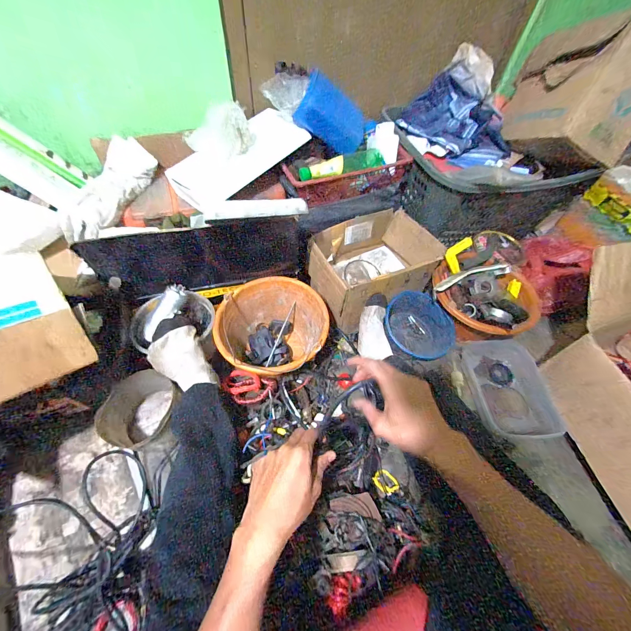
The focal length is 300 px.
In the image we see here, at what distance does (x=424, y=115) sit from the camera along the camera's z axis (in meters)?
0.887

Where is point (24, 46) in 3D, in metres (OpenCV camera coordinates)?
(-0.584, -0.540, 0.603)

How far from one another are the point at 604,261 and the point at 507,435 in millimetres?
424

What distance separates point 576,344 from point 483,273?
0.817 ft

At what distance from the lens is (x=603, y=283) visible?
1.991 ft

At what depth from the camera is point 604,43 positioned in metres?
0.648

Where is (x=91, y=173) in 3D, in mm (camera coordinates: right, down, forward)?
(-584, -371, 784)

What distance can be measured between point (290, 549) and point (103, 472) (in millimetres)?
423

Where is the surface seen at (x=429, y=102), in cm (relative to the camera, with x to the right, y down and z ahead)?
(33.4, -62.4, 88.2)

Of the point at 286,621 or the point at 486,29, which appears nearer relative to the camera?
the point at 286,621

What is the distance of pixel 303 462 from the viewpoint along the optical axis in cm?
34.9

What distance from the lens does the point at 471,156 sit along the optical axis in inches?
32.56

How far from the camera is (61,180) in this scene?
0.665 metres

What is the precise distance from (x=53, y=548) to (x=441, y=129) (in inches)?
53.30

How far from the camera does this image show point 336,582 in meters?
0.512

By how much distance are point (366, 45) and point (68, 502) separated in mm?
1286

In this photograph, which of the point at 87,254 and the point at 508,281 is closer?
the point at 87,254

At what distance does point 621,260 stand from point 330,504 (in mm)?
743

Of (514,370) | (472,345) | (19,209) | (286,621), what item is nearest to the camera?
(286,621)

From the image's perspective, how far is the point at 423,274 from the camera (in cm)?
80.1

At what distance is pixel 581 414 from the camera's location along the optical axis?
651mm

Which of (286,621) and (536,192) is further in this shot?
(536,192)

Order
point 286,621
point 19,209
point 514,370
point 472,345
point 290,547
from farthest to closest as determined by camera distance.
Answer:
point 472,345 → point 514,370 → point 19,209 → point 290,547 → point 286,621
